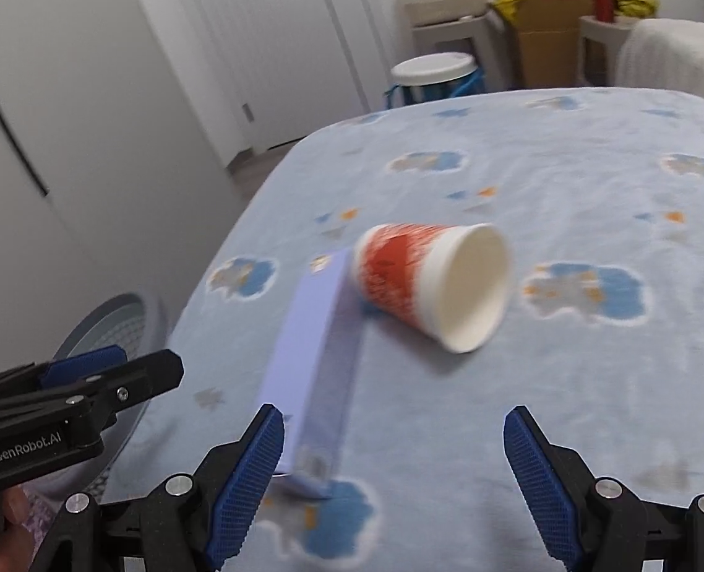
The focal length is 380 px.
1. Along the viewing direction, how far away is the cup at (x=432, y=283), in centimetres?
17.9 cm
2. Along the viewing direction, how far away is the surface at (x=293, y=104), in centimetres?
181.1 cm
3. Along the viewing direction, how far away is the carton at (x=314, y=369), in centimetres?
18.9 cm
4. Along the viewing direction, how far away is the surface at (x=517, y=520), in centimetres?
13.7 cm
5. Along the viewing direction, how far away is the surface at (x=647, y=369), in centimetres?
15.8 cm
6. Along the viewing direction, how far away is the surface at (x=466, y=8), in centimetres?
108.0 cm
